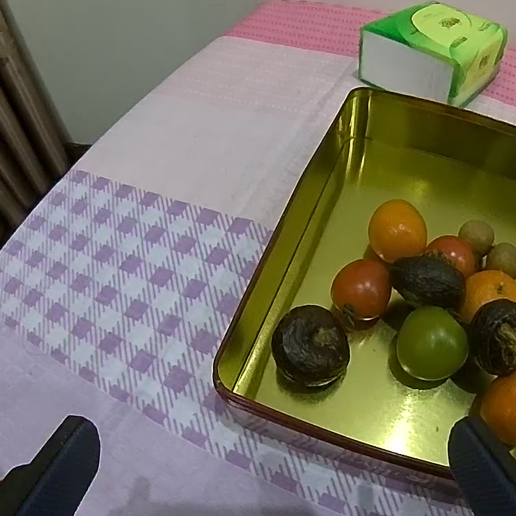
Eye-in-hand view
If the green fruit @ column 433, row 350 were dragged vertically to the bottom of the photo, would the bottom-right quarter contain it? yes
To bring the green fruit @ column 433, row 350 to the middle of the view, should the viewport pan left or right? right
